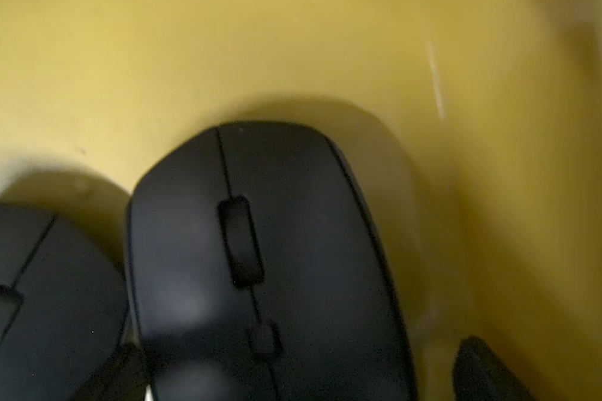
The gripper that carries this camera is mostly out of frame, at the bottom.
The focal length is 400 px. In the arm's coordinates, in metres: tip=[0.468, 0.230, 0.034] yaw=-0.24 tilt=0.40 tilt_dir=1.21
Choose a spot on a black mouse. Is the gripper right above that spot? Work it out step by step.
Black mouse: pixel (267, 314)
Spot straight below the gripper: (294, 372)
Gap right in the picture ≈ -0.006 m
Gap up in the picture ≈ 0.018 m
Picture right, in the arm's axes = (cos(yaw), sin(yaw)) = (cos(-0.24), sin(-0.24)) = (0.971, -0.238)
Picture up, in the arm's axes = (-sin(yaw), cos(yaw)) = (0.238, 0.971)
Move = gap right × picture right + gap up × picture up = -0.006 × (0.971, -0.238) + 0.018 × (0.238, 0.971) = (-0.002, 0.019) m
New position = tip + move = (0.468, 0.230) + (-0.002, 0.019) = (0.466, 0.249) m
Distance to move = √((-0.002)² + 0.019²) = 0.019 m
Lined up (within 0.02 m)? 0.019 < 0.02, so yes
